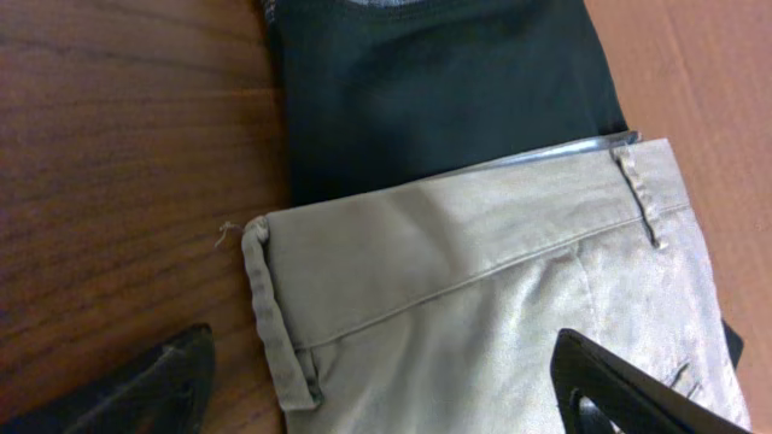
Along the gripper's pointing direction, the grey shorts at pixel (x=422, y=279) lies ahead of the fingertips by 2.7 cm.
Compared with the jaws, the grey shorts at pixel (x=422, y=279) is off to the right.
Looking through the wrist camera, the vertical separation between the gripper's forward line and the grey shorts at pixel (x=422, y=279) is 0.5 cm up.
